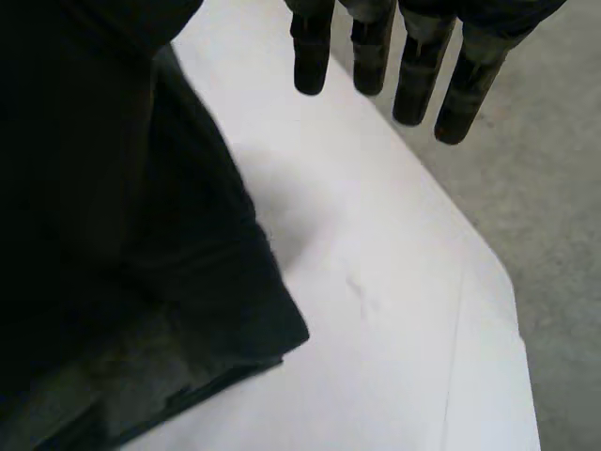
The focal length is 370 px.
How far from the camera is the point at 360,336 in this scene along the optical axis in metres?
0.244

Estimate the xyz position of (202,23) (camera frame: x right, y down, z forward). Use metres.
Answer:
(-0.086, -0.181, 0.334)

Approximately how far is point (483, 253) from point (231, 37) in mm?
457

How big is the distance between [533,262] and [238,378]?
0.583 m

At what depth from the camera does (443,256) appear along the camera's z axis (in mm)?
432

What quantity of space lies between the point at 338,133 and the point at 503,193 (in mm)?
317

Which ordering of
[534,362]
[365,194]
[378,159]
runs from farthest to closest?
[534,362], [378,159], [365,194]

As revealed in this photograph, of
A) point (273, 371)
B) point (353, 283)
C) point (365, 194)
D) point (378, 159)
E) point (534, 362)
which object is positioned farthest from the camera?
point (534, 362)

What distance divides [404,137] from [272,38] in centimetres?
26.9

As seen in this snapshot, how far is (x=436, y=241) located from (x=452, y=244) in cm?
4.5

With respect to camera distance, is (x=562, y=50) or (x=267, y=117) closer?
(x=267, y=117)

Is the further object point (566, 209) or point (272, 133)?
point (566, 209)

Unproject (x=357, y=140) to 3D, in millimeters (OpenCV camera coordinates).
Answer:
(72, -98, 442)

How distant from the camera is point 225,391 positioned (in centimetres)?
16.3

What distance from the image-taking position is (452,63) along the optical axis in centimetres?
52.4

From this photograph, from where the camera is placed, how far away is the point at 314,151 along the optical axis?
346 mm

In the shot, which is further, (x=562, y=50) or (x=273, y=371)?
(x=562, y=50)

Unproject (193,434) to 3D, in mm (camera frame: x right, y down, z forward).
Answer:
(-41, 84, 145)

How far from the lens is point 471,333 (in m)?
0.367

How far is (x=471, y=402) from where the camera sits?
0.293 metres

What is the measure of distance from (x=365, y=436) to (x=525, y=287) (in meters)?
0.530

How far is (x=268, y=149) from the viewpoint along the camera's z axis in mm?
293

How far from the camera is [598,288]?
562 mm
